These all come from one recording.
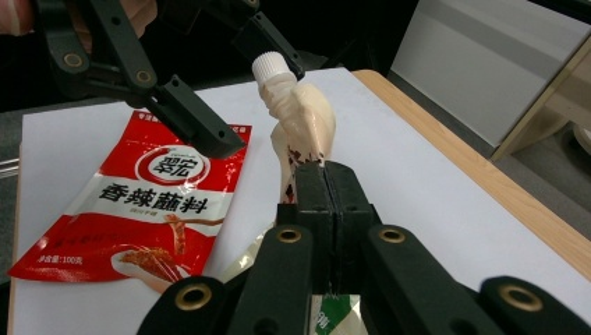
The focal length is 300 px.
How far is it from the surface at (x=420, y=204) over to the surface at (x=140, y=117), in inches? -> 14.7 inches
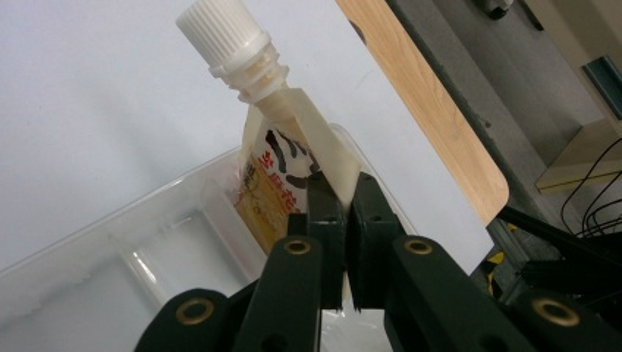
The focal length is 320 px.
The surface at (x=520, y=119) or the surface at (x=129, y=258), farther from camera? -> The surface at (x=520, y=119)
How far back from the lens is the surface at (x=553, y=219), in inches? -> 50.5 inches
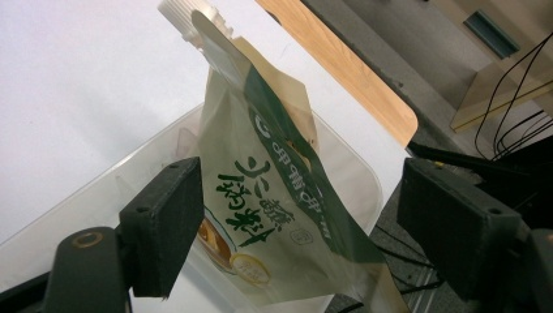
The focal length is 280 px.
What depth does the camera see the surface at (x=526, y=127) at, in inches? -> 50.3 inches
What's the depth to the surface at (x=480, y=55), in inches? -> 68.0 inches
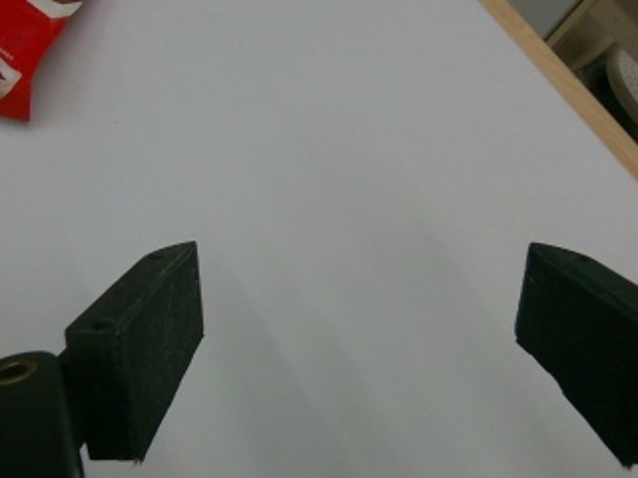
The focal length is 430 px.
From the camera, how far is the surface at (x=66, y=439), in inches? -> 2.0 inches
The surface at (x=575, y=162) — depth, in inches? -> 12.5 inches
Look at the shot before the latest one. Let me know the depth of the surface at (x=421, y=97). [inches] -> 54.2 inches
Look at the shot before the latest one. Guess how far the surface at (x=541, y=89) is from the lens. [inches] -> 41.8 inches
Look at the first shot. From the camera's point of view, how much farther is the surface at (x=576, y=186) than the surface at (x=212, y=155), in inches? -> 47.5 inches
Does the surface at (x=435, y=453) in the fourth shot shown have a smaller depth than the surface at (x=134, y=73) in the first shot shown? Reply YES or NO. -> NO
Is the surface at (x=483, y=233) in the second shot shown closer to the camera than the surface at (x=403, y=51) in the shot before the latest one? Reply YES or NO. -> YES
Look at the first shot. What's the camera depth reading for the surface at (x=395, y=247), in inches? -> 2.6 inches
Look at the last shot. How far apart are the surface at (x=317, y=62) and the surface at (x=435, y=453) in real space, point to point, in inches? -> 9.1 inches
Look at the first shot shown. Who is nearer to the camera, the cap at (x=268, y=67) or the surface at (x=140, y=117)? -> The cap at (x=268, y=67)
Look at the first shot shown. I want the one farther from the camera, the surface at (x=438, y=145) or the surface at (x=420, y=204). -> The surface at (x=438, y=145)
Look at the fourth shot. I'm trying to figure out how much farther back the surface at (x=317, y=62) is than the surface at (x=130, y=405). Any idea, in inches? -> 8.2 inches
